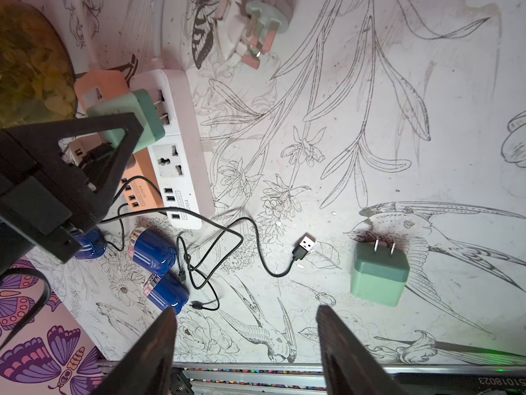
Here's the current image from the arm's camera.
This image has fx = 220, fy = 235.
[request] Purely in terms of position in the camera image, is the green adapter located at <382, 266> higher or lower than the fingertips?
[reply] In the camera image, the green adapter located at <382, 266> appears higher than the fingertips.
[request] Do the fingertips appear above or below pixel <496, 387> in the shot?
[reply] The fingertips appear above pixel <496, 387> in the shot.
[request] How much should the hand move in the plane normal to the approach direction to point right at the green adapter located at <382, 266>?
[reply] Shift 11.7 cm right and 5.2 cm down.
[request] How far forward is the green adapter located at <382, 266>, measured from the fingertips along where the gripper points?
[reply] 8.5 cm or so.
